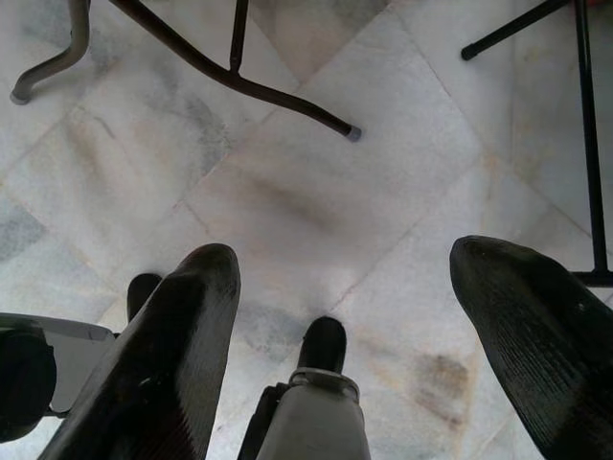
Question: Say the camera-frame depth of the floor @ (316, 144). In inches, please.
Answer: 27.0 inches

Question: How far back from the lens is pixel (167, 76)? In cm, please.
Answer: 70.9 centimeters

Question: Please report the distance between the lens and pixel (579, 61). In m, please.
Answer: 0.534 meters

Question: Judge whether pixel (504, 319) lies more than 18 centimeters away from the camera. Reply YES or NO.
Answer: NO

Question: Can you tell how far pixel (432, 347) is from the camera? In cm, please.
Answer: 63.8 centimeters

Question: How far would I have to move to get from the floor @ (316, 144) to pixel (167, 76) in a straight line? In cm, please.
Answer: 30.6 centimeters

